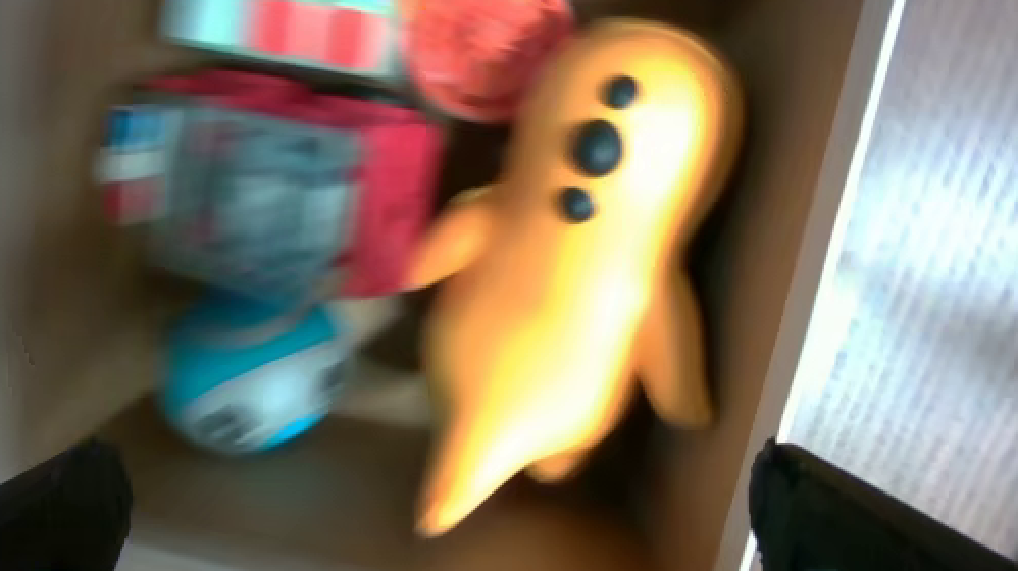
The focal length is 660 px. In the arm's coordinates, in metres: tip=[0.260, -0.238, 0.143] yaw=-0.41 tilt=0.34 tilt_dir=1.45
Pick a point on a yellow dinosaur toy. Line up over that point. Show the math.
Yellow dinosaur toy: pixel (564, 315)
Going straight down, the gripper lands at: (463, 319)
Offset right in the image ≈ 0.028 m
Offset up in the image ≈ 0.004 m
Image right, in the arm's axes = (cos(yaw), sin(yaw)) = (cos(-0.41), sin(-0.41)) = (0.917, -0.399)
Image up, in the arm's axes = (-sin(yaw), cos(yaw)) = (0.399, 0.917)
Move = offset right * image right + offset up * image up = 0.028 * (0.917, -0.399) + 0.004 * (0.399, 0.917) = (0.027, -0.008) m
Goal = tip + move = (0.260, -0.238) + (0.027, -0.008) = (0.287, -0.246) m
Distance to move = sqrt(0.027^2 + (-0.008)^2) = 0.028 m
Lined up to begin with (within 0.02 m)? 0.028 >= 0.02, so no
